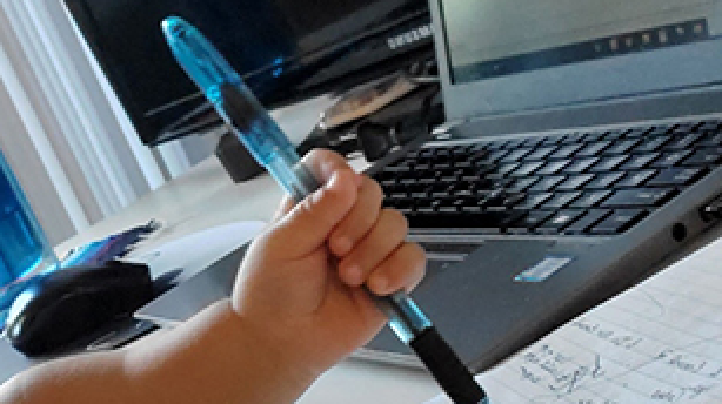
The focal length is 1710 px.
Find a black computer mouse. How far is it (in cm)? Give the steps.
Pixel: (76, 306)
Endpoints: (5, 334), (149, 273)
Apparent size = √((149 − 5)² + (334 − 273)²) = 156 px
True size ≈ 8.6 cm
Depth = focal length × true size / apparent size = 1710 × 8.6 / 156 = 94.3 cm
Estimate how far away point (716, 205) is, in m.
0.682
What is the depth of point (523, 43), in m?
0.880
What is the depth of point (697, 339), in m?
0.606
